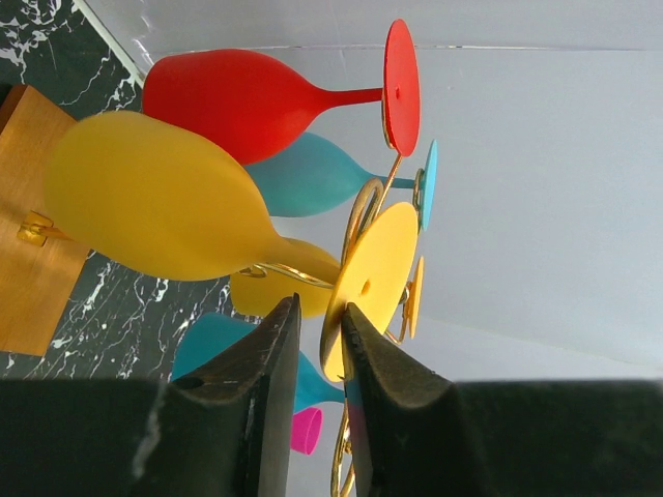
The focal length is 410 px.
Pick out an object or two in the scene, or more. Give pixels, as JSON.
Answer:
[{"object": "yellow wine glass", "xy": [155, 203]}]

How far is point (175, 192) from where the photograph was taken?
16.5 cm

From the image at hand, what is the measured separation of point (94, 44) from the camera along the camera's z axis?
40.0 centimetres

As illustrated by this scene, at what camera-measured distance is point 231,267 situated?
0.174 metres

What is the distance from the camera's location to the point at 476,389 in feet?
0.107

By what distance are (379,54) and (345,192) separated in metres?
0.154

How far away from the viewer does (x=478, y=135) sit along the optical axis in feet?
1.498

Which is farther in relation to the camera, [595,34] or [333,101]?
[595,34]

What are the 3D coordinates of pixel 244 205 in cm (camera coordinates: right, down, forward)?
(-3.3, -1.9, 17.0)

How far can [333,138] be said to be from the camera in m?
0.522

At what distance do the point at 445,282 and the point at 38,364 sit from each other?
690 mm

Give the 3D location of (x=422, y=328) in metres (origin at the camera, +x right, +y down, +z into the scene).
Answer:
(0.249, 0.198, 1.033)

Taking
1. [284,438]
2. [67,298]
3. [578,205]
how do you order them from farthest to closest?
[578,205], [67,298], [284,438]

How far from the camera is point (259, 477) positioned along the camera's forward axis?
0.066 m

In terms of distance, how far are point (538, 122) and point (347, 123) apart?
0.209 metres

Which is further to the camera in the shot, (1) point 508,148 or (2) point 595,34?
(1) point 508,148

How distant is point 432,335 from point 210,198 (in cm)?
93.7

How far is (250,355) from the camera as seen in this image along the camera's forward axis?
89 mm
